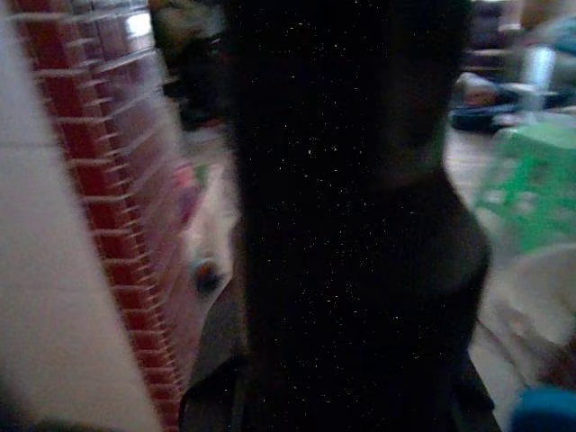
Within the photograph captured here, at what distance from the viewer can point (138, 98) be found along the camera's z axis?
49.3 cm

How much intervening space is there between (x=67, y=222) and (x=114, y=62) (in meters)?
0.224

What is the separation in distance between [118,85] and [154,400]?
1.937 ft

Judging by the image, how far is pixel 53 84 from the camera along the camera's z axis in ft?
1.297

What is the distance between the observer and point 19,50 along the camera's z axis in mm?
382

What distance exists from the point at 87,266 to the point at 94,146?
20.3 centimetres

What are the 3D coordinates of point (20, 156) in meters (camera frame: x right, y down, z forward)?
(-0.332, -0.071, 0.450)

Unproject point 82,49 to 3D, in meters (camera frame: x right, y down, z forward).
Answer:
(-0.213, -0.169, 0.376)

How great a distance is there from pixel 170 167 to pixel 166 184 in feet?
0.120

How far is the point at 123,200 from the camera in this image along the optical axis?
46.8cm

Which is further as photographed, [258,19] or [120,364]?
[120,364]

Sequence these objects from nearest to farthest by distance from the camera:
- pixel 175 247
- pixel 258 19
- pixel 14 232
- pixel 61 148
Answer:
1. pixel 258 19
2. pixel 61 148
3. pixel 14 232
4. pixel 175 247

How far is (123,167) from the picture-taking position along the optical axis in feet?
1.488

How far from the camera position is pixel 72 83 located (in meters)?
0.393

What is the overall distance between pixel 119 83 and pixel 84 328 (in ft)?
1.381

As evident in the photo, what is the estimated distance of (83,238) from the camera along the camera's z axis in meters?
0.508

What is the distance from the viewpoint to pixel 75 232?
50.5 centimetres

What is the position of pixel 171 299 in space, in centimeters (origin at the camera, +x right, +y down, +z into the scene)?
(-20.2, 14.4, 62.2)

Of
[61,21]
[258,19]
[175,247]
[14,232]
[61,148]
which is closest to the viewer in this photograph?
[258,19]

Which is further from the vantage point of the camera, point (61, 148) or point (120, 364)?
point (120, 364)

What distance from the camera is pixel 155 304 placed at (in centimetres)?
57.0

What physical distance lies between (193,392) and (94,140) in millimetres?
435
